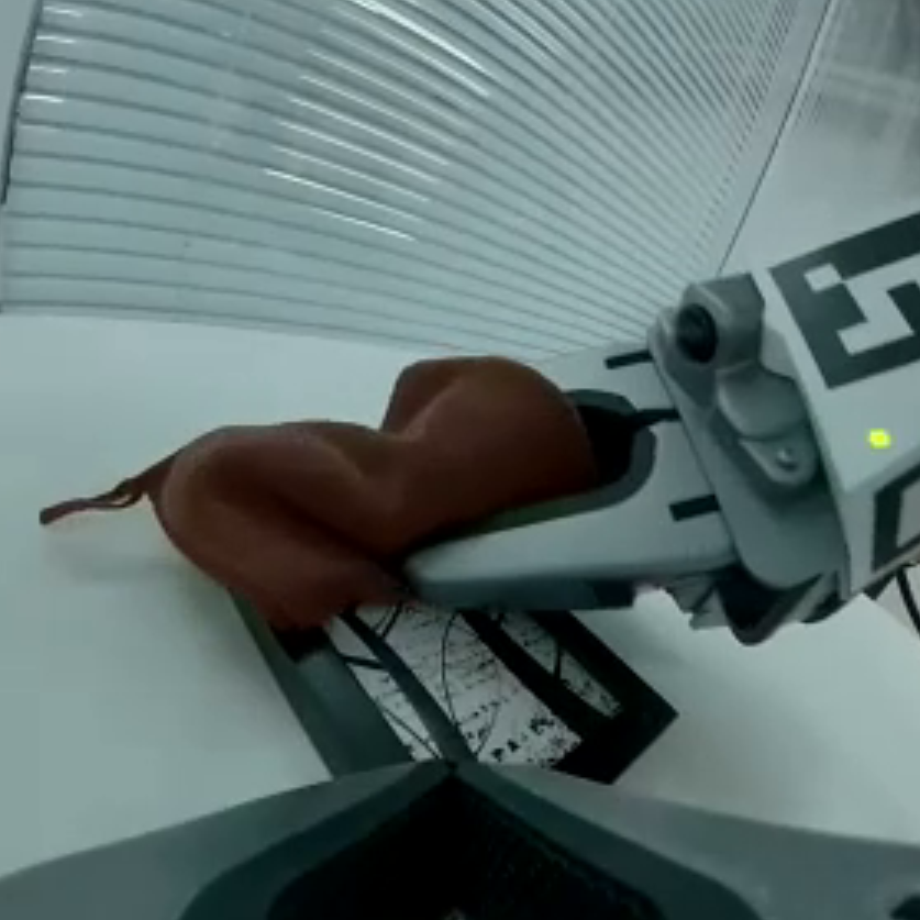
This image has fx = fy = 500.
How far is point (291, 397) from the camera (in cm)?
31.5
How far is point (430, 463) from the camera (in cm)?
15.8
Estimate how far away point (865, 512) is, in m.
0.098
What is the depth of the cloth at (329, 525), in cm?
16.0
